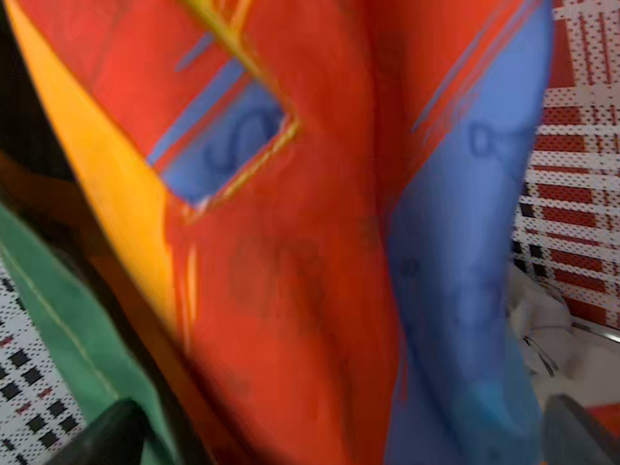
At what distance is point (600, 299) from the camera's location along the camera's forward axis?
566mm

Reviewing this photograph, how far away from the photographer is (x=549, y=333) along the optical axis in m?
0.518

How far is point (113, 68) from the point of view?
0.058 metres

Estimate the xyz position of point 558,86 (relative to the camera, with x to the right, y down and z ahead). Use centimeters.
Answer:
(27.6, -15.1, 44.4)

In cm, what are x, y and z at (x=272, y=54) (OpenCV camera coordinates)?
(-0.5, -2.3, 5.8)

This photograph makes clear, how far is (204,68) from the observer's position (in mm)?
57

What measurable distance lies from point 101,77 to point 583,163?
1.797 feet

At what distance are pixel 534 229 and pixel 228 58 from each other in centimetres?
61.9

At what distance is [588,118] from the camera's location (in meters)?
0.441

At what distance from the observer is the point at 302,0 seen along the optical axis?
58 mm

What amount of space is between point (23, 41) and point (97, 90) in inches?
0.48

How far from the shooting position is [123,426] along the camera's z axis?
0.092m

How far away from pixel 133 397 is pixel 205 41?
0.066 metres

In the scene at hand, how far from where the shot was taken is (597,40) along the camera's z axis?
1.273 ft

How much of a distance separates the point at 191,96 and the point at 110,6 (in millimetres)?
14

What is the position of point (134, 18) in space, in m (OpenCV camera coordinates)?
(-0.023, -0.026, 0.055)

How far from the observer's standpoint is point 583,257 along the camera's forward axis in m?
0.550
